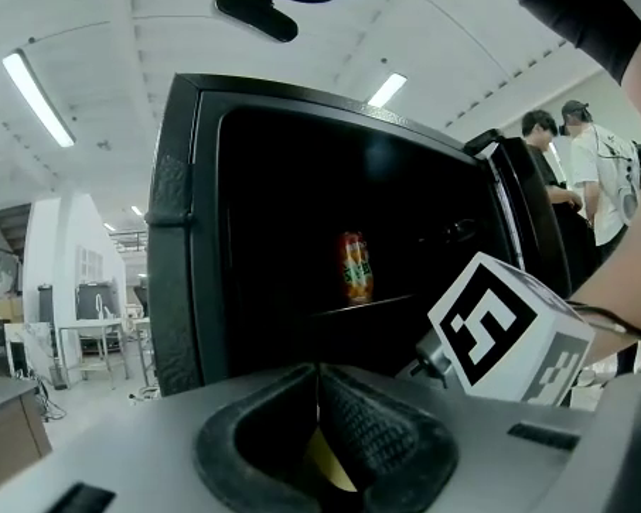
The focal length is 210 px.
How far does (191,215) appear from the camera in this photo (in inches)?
4.45

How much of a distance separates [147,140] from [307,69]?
8.236ft

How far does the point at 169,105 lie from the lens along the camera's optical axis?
11.8 cm

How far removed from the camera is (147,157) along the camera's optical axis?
109.00 inches

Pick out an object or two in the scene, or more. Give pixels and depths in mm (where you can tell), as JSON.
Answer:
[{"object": "open fridge", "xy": [287, 229]}, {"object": "orange can", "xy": [354, 266], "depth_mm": 397}]

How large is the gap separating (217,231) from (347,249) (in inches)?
12.16

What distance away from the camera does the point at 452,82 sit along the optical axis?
2165 mm

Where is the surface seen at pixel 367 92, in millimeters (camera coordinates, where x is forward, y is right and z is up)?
(2425, 626, 2192)

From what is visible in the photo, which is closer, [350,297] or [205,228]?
[205,228]

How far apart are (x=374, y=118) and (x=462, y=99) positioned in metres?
3.74

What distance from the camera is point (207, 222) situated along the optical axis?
11.7 cm

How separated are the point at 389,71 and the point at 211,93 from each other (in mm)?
3052

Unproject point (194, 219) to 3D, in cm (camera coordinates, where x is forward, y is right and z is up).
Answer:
(11.4, -7.4, 2.2)

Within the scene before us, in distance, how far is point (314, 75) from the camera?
7.177 ft

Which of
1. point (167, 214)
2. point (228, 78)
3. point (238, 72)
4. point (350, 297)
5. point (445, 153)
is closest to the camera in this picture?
point (167, 214)

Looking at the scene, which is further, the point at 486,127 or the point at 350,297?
the point at 486,127

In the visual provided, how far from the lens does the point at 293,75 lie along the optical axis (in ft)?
7.04

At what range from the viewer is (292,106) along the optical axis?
0.518ft
